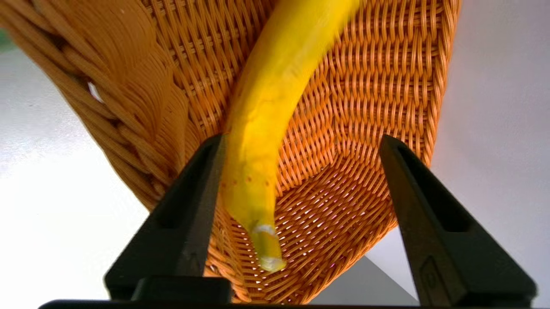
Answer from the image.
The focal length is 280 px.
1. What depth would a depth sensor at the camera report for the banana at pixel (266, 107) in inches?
6.7 inches.
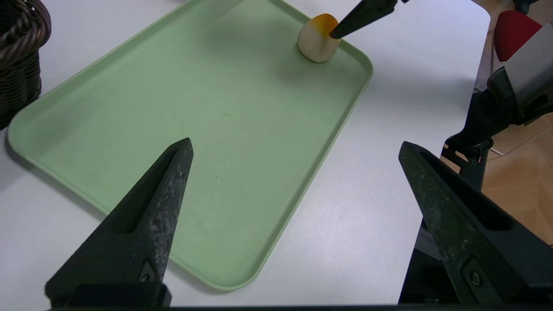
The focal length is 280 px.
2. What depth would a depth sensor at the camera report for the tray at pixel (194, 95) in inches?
12.8 inches.
